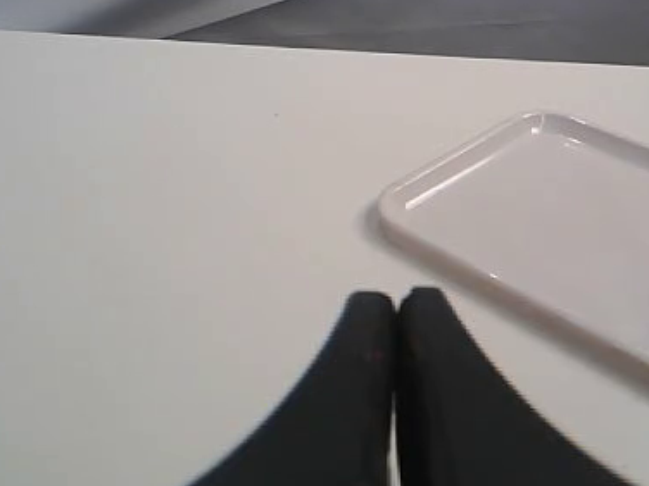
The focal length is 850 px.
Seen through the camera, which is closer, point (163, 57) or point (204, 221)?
point (204, 221)

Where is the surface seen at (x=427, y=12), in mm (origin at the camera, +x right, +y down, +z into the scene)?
(144, -325, 1170)

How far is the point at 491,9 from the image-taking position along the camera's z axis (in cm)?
116.7

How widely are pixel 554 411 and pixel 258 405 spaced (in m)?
0.13

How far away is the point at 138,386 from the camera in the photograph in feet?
1.25

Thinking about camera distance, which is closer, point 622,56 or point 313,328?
point 313,328

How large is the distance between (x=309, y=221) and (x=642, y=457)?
0.22 meters

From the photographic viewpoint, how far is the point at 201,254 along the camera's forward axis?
1.509 feet

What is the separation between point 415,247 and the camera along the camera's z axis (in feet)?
1.50

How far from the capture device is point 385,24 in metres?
1.18

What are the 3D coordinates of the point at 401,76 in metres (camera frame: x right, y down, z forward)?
(0.060, -0.131, 0.656)

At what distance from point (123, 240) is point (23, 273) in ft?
0.17

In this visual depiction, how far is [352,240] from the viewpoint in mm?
469

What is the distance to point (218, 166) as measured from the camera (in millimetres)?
533

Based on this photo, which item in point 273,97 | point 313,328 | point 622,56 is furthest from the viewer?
point 622,56

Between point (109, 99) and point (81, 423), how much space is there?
305 millimetres

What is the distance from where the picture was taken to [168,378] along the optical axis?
38.6cm

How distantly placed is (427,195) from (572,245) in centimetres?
9.1

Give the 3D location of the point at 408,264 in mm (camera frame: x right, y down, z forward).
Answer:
(44, 11, 451)

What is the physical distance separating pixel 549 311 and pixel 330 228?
0.13 meters

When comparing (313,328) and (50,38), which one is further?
(50,38)

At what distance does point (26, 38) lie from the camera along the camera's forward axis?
697 mm

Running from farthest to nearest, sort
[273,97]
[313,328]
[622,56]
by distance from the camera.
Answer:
[622,56]
[273,97]
[313,328]
